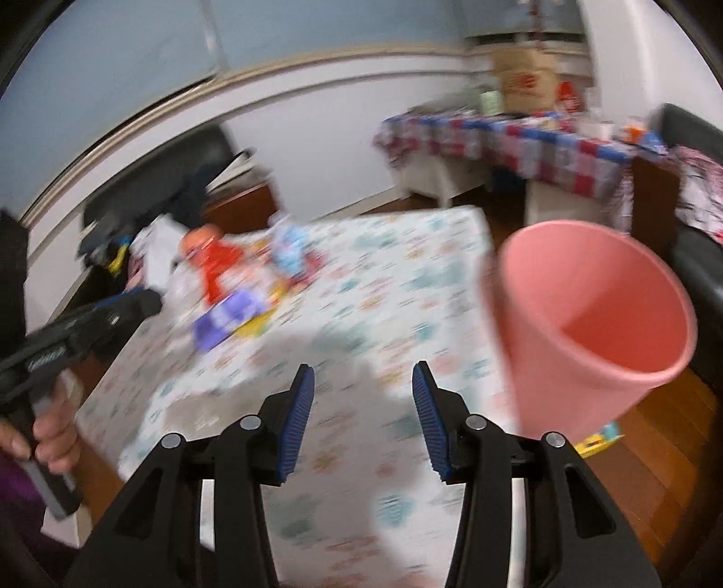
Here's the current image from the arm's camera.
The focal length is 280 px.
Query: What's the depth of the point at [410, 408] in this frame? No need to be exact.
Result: The z-distance from the camera to the point at [410, 408] is 19cm.
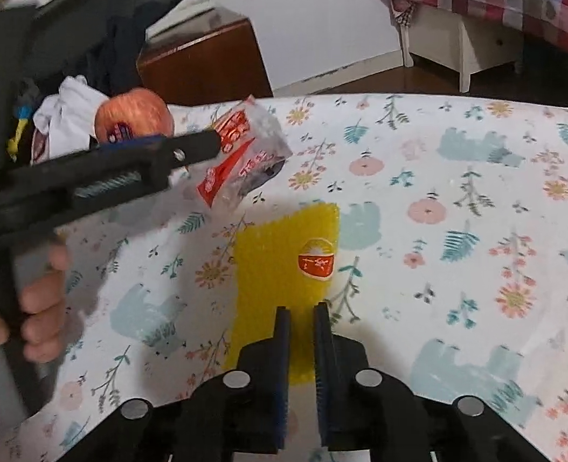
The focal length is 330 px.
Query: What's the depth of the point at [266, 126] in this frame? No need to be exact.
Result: The z-distance from the camera to the point at [266, 126] is 21cm.
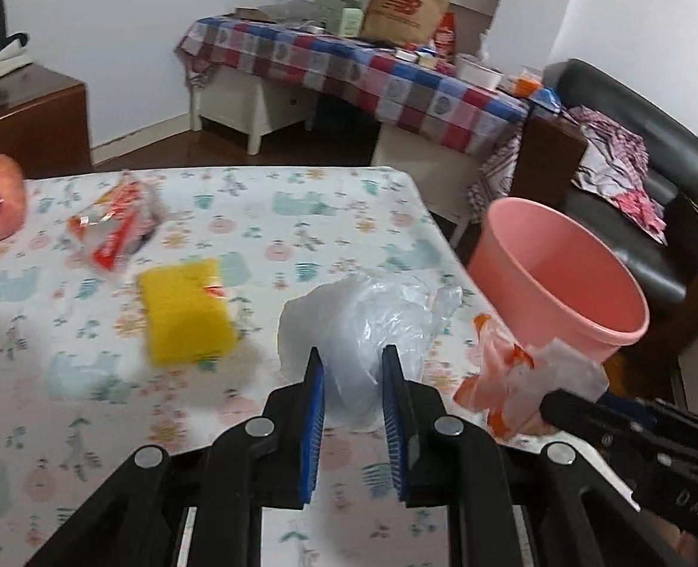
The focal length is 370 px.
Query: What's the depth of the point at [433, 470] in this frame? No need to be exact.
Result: The z-distance from the camera to the point at [433, 470] is 7cm.
